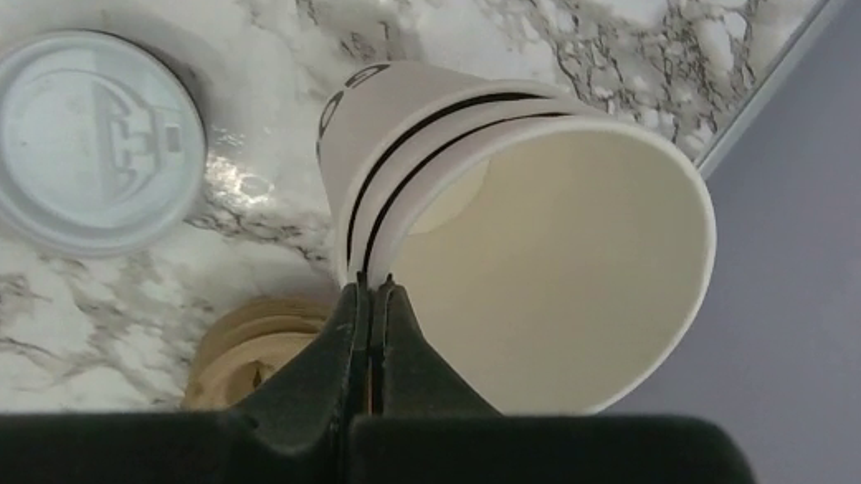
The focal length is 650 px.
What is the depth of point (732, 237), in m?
0.376
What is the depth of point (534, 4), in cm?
30.5
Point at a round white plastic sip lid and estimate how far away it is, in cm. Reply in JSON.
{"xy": [81, 136], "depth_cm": 26.8}
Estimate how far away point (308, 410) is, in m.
0.077
